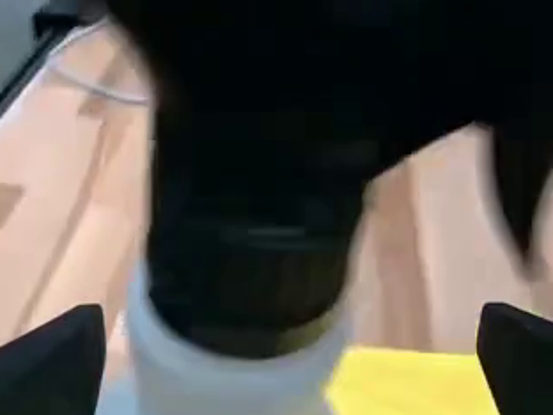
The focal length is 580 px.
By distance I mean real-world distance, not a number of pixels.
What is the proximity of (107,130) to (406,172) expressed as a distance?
9.28 inches

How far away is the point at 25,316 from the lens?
12.02 inches

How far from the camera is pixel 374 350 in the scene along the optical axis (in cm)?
32.2

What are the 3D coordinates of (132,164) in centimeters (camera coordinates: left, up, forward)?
(10.6, 3.1, 41.7)

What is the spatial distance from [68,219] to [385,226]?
0.704 ft

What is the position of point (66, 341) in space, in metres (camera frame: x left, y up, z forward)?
(0.031, -0.020, 0.082)

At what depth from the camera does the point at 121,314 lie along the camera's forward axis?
1.038 feet

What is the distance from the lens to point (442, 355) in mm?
324

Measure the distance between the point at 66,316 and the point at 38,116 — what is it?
39.7 cm

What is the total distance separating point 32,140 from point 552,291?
37.8 centimetres

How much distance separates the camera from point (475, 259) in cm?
39.6

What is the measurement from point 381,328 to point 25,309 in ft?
0.666

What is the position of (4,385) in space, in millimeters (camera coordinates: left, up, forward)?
(33, -21, 66)

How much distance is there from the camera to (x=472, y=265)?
0.390 metres

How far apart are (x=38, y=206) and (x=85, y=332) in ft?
1.018

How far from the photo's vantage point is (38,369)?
7.3 cm

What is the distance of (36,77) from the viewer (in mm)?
486

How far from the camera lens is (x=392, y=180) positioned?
17.72 inches
